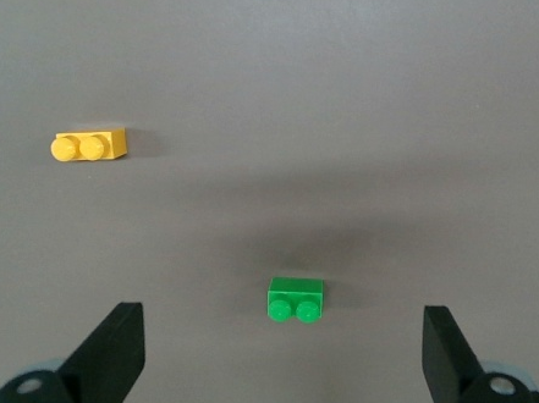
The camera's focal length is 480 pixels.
* **in-plane offset from the gripper axis to the yellow block:** 24 centimeters to the left and 2 centimeters up.
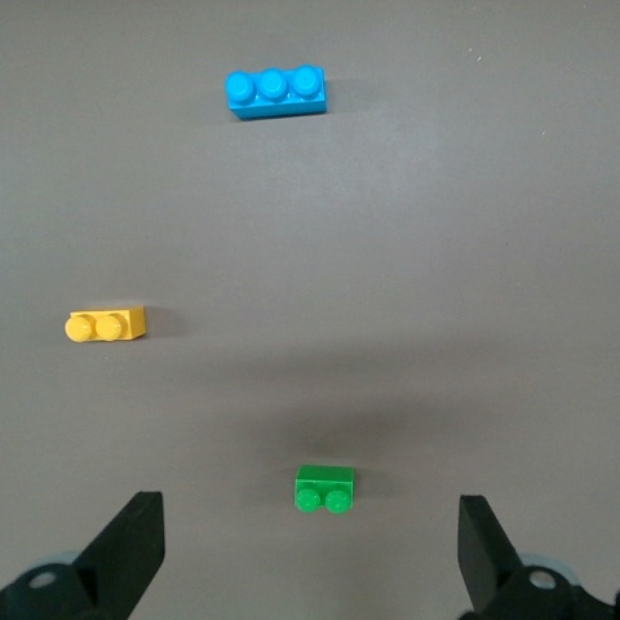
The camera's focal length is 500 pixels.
* **in-plane offset from the gripper axis to the yellow block:** 22 centimeters to the left and 2 centimeters up.
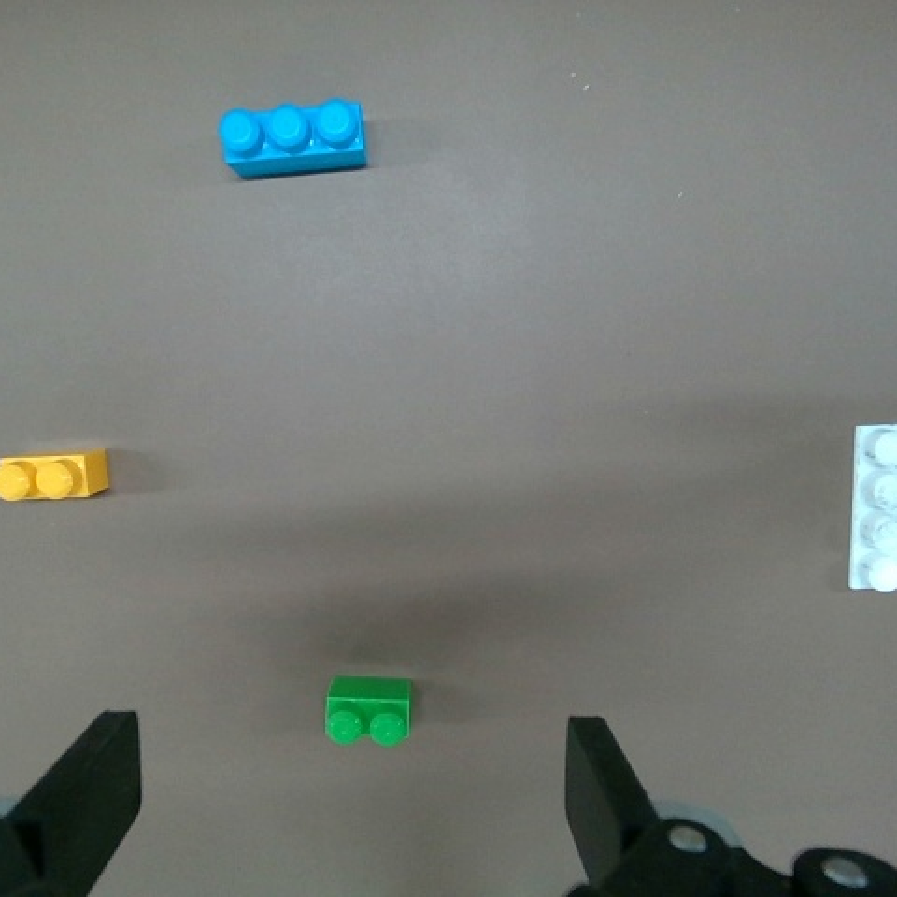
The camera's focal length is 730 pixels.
* **in-plane offset from the gripper axis to the yellow block:** 24 centimeters to the left and 2 centimeters up.
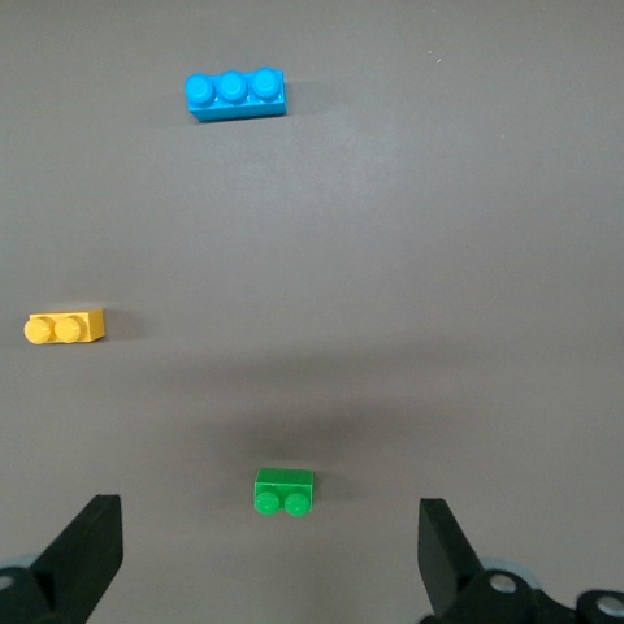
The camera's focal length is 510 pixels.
* **in-plane offset from the gripper axis to the yellow block:** 22 centimeters to the left and 2 centimeters up.
